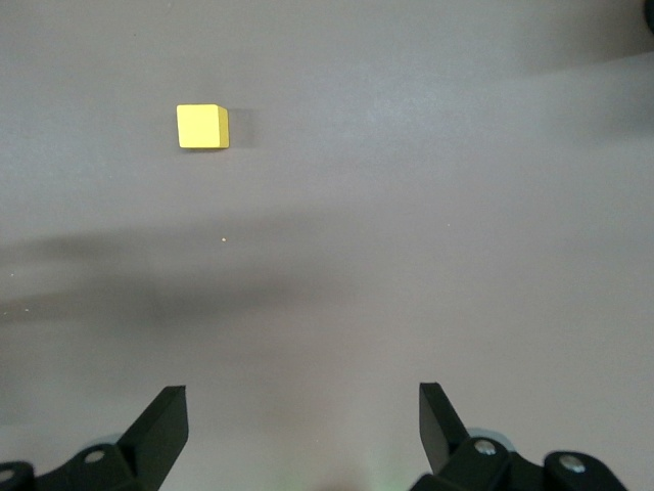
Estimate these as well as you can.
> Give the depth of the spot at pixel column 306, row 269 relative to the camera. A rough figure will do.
56 cm.
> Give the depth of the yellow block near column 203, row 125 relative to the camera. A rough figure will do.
47 cm.
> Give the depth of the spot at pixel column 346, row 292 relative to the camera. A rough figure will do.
57 cm.
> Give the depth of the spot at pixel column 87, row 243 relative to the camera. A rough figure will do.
55 cm.
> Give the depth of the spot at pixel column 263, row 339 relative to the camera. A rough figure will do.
58 cm.
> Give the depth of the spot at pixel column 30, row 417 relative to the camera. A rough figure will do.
61 cm.
